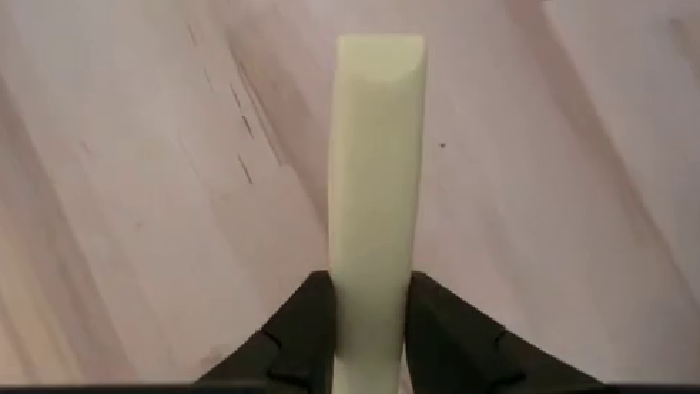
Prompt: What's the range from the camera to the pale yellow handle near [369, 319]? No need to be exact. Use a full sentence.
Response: The range from the camera to the pale yellow handle near [369, 319] is 99 millimeters.

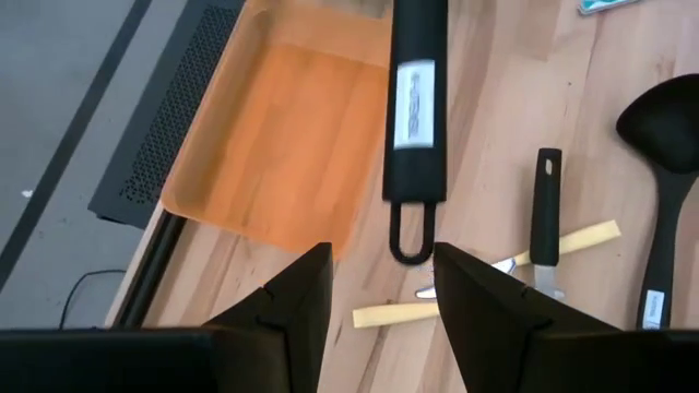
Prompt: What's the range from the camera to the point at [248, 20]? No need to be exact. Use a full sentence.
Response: The range from the camera to the point at [248, 20] is 393 millimeters.

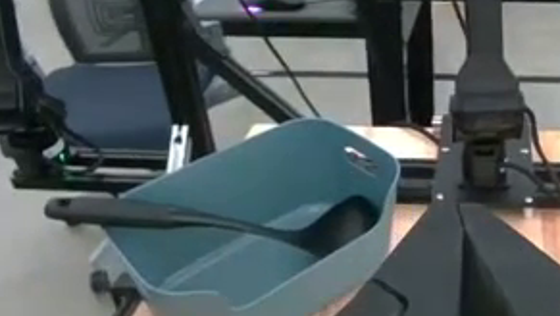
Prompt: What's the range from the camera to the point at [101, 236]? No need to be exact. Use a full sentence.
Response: The range from the camera to the point at [101, 236] is 2284 millimeters.

